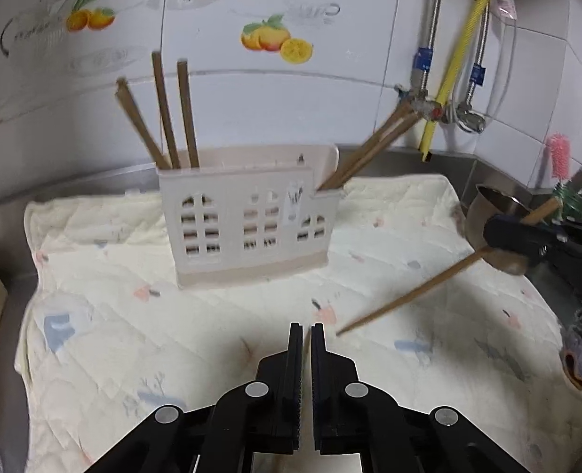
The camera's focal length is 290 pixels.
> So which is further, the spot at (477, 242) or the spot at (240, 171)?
the spot at (477, 242)
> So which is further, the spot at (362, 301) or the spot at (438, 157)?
the spot at (438, 157)
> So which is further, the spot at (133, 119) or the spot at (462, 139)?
the spot at (462, 139)
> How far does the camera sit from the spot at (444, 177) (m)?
0.539 m
